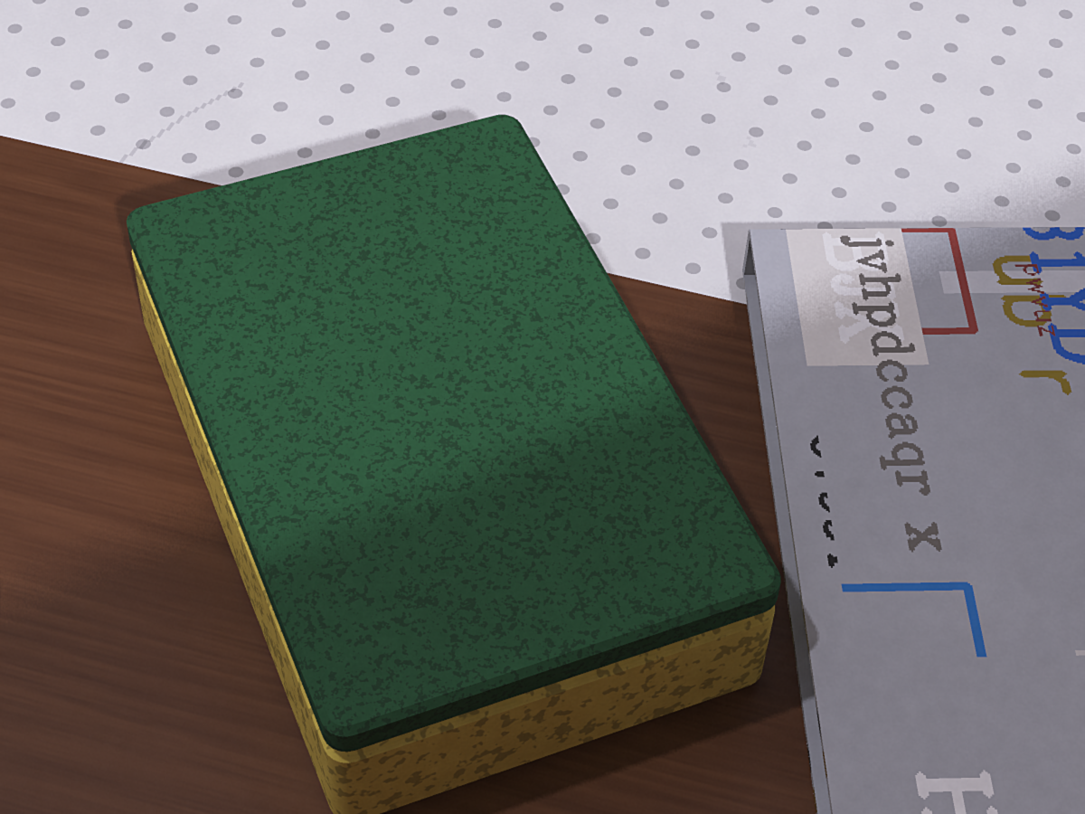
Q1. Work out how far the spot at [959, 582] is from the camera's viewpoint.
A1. 31.0 cm

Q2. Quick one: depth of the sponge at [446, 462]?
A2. 30.2 cm

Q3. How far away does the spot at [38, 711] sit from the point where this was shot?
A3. 30.5 cm

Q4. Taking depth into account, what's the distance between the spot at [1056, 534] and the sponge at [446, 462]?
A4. 9.4 cm

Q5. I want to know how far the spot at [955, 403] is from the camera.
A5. 33.2 cm

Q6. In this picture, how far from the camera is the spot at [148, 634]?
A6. 31.4 cm

